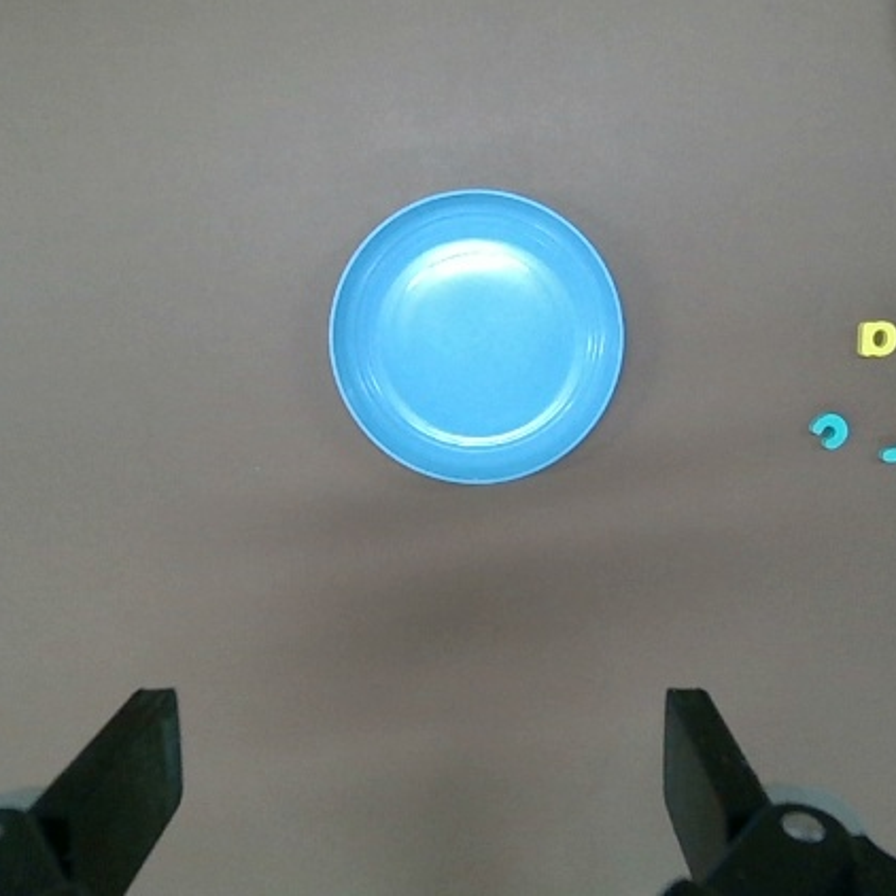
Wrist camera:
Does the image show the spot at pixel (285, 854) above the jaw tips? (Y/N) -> N.
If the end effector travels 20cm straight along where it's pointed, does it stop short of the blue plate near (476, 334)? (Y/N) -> Y
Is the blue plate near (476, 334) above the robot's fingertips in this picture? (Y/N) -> Y.
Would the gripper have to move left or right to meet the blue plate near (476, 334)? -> The blue plate near (476, 334)? right.
